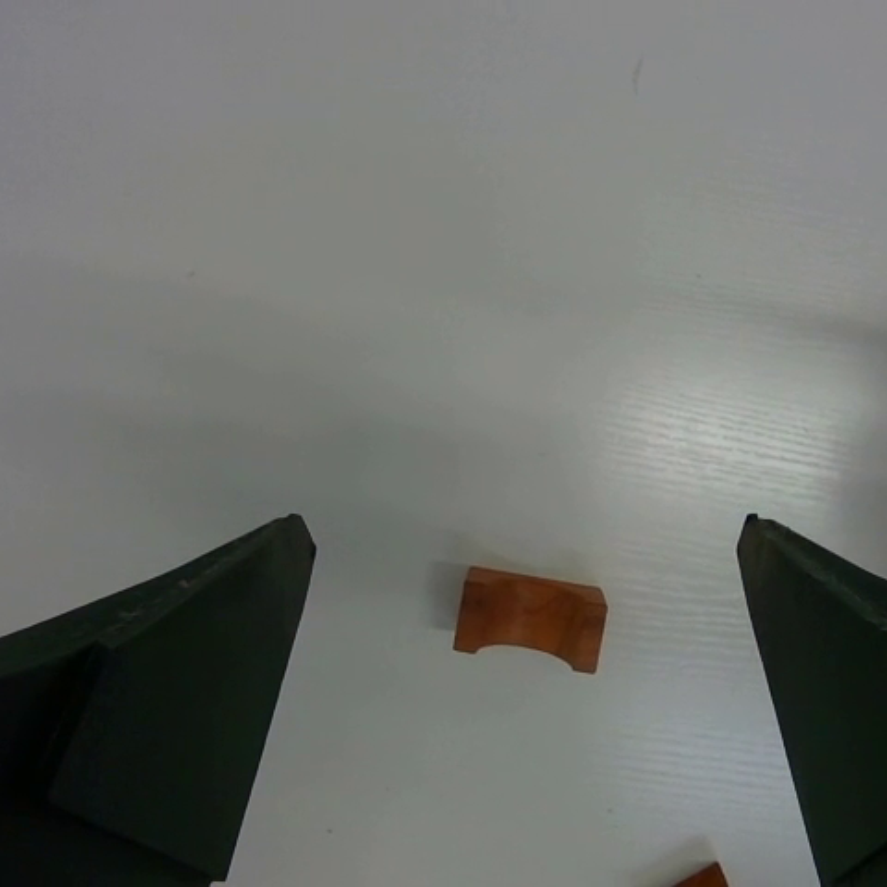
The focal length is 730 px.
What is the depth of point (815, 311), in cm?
31.8
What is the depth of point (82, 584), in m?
0.316
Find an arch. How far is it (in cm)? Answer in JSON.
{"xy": [531, 618], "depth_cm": 30.7}
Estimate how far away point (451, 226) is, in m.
0.312
